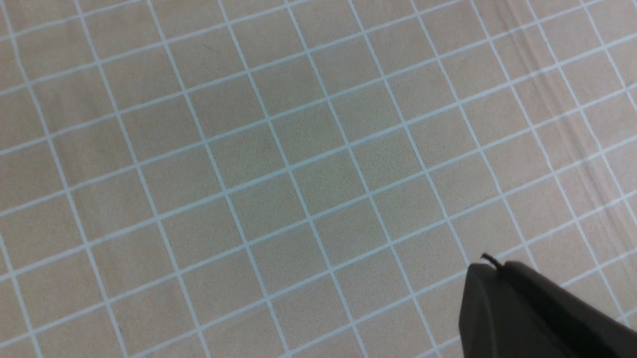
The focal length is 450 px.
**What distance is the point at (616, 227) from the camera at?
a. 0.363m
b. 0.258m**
a. 0.363m

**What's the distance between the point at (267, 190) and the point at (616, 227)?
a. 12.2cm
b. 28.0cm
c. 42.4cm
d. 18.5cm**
b. 28.0cm

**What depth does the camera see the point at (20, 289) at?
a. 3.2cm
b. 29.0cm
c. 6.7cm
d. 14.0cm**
b. 29.0cm

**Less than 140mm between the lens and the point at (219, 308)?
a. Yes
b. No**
b. No

